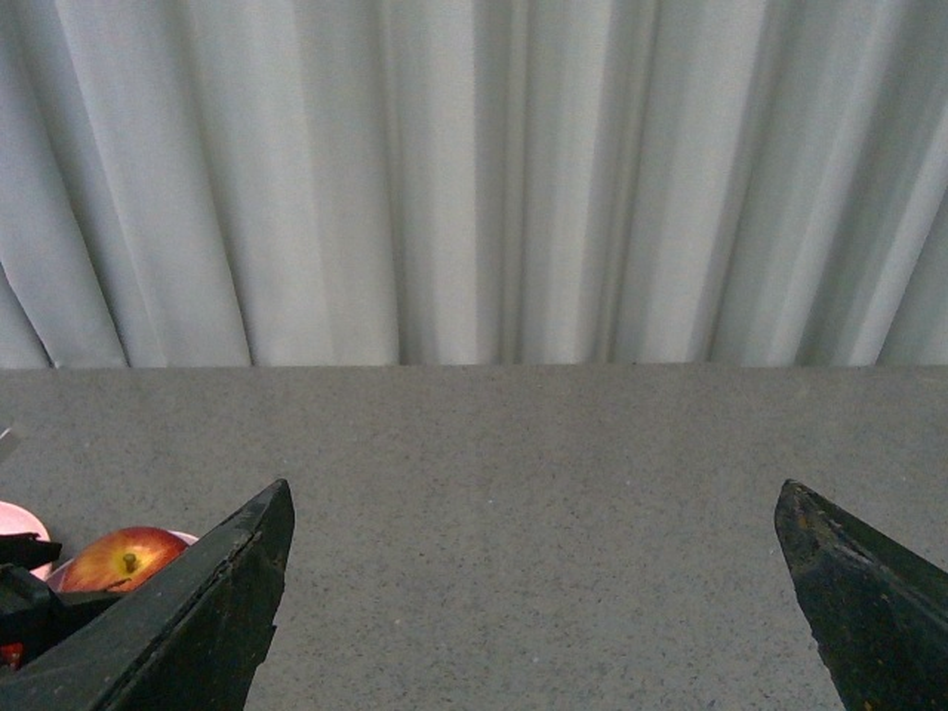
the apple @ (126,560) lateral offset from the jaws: 0.213 m to the left.
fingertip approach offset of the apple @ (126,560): 0.162 m.
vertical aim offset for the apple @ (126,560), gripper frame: 0.203 m down.
